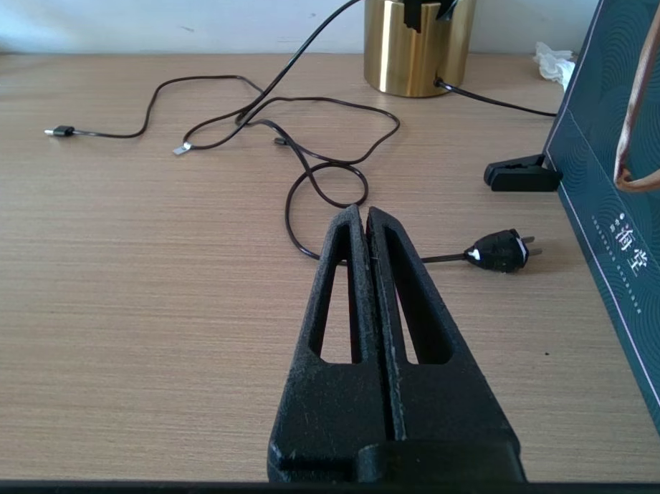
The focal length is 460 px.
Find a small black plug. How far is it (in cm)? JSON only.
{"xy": [499, 253], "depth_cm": 34.0}
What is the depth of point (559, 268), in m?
0.356
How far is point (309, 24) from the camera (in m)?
0.583
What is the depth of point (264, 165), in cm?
44.5
